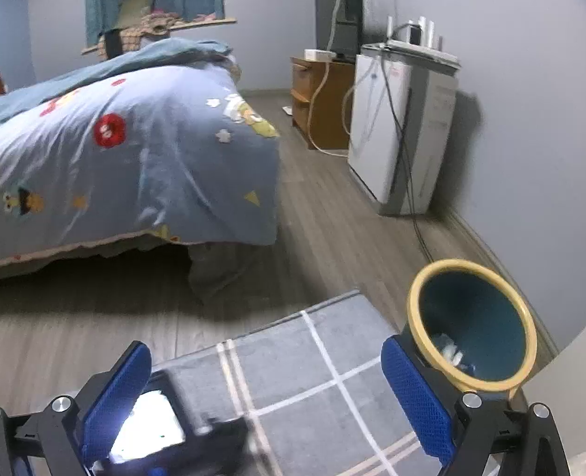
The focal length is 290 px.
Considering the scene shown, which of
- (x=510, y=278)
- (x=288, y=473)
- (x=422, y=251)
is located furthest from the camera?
(x=422, y=251)

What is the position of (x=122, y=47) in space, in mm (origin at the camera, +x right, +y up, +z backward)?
(-1649, 1992, -2046)

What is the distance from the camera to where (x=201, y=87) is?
1.730ft

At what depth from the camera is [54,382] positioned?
45.4 cm

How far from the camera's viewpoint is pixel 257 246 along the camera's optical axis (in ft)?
2.61

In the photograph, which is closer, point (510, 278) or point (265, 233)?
point (265, 233)

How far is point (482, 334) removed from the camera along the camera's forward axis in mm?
479

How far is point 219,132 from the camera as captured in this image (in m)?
0.52

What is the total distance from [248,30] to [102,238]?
2.78 m

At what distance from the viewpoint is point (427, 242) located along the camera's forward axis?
0.95 meters

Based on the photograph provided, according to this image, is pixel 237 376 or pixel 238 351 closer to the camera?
pixel 237 376

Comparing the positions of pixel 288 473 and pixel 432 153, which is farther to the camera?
pixel 432 153

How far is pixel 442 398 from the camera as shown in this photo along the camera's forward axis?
0.07 m

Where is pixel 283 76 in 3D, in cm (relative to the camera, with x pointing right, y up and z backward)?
(-6.3, 174.7, -274.4)

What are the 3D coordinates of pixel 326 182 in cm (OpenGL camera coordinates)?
(15.0, 24.6, -123.9)

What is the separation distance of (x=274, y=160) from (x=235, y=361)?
0.39 m

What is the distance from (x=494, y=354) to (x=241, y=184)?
0.62m

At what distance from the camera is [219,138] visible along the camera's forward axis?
20.36 inches

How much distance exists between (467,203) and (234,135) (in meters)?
0.85

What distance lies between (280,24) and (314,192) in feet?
7.73

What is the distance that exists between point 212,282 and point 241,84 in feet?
8.86

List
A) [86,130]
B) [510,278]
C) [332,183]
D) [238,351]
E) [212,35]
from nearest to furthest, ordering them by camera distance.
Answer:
[238,351] → [86,130] → [510,278] → [332,183] → [212,35]

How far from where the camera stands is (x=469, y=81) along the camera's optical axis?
0.75 metres
